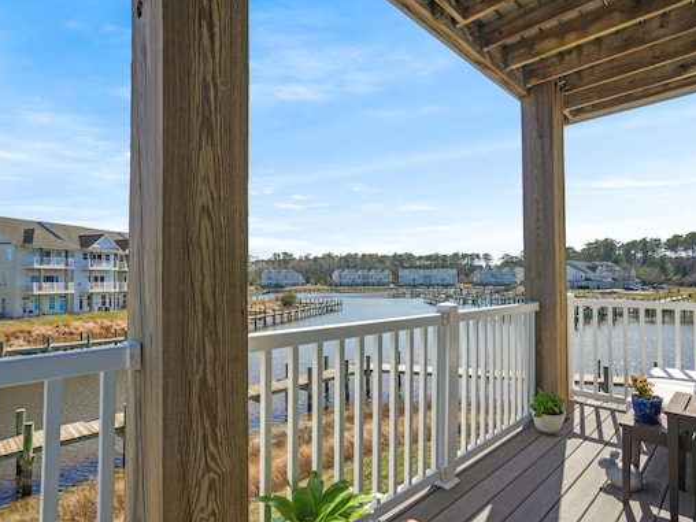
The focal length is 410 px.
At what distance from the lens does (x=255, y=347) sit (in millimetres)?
1448

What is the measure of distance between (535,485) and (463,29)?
287 centimetres

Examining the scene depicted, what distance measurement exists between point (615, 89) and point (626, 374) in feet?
8.28

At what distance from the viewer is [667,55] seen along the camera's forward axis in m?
2.89

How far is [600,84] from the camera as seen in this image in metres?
3.32

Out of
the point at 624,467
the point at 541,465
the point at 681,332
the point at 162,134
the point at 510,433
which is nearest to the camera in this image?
the point at 162,134

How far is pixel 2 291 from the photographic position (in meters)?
1.15

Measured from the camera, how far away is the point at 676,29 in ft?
8.63

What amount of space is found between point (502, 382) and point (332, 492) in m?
1.99

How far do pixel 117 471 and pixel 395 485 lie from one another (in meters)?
4.16

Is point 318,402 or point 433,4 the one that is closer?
point 318,402

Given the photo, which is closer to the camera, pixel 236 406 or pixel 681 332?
pixel 236 406

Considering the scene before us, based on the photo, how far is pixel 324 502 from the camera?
4.62 ft

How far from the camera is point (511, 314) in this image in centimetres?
305

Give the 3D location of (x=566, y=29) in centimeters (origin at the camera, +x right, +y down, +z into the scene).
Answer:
(149, -158, 276)

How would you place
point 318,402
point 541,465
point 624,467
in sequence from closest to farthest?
point 318,402 < point 624,467 < point 541,465

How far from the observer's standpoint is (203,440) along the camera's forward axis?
3.77 feet

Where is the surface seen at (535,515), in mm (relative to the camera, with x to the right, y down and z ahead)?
(943, 1286, 1999)

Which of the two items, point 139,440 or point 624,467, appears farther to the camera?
point 624,467

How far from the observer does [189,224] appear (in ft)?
3.75

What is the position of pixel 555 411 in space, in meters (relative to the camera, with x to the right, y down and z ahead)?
(1.59, 1.16, 3.04)

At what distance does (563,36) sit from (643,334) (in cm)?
286

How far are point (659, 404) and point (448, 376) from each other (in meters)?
1.14
